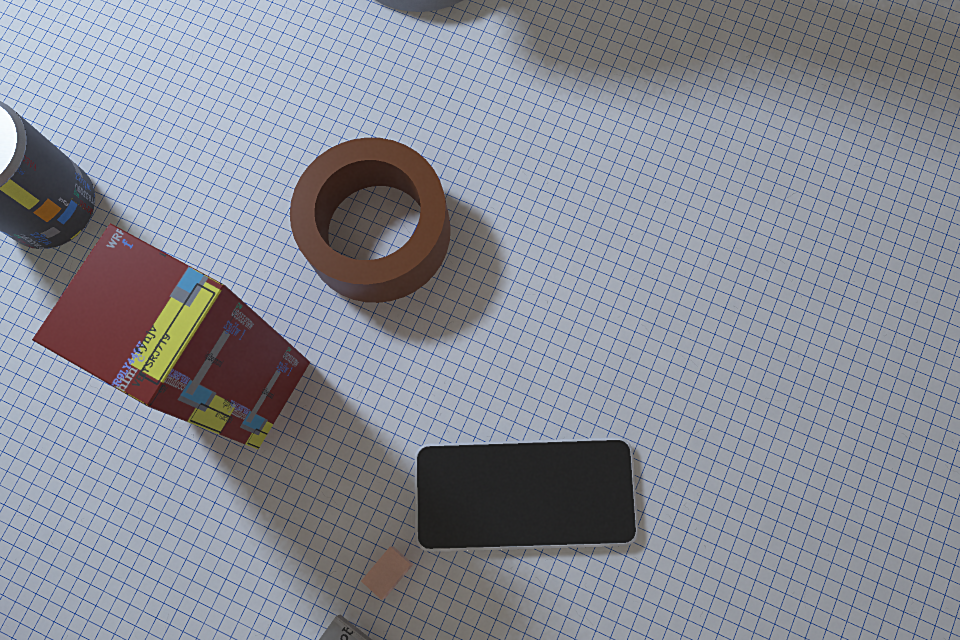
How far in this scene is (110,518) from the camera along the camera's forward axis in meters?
0.643

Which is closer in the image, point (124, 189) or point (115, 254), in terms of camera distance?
point (115, 254)

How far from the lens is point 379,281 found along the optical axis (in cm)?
62.8

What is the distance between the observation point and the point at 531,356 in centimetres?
65.9

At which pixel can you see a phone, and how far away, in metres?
(525, 494), 0.627 metres

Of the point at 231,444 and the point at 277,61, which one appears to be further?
the point at 277,61

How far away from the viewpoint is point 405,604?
0.620 meters

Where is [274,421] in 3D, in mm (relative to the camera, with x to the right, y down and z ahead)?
(-149, 73, 653)

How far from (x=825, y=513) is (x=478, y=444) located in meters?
0.244

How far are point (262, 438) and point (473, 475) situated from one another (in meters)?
0.154

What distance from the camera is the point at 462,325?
66.7 centimetres

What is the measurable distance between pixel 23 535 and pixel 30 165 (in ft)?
0.855

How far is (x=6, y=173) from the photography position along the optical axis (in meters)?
0.595

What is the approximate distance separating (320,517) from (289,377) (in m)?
0.101

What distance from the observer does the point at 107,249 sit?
47.9cm

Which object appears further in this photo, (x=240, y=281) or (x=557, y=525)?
(x=240, y=281)

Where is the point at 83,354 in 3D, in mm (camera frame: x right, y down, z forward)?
(-204, 18, 465)

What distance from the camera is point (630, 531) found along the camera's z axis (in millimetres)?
617
